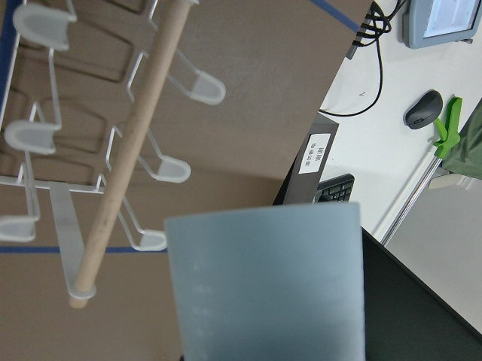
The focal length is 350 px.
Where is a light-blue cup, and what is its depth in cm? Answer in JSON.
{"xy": [268, 278], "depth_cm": 10.0}
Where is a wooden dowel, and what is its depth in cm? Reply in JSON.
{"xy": [164, 45], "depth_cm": 20.1}
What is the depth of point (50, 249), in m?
0.42
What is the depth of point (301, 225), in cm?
10.1
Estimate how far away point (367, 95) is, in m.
0.73
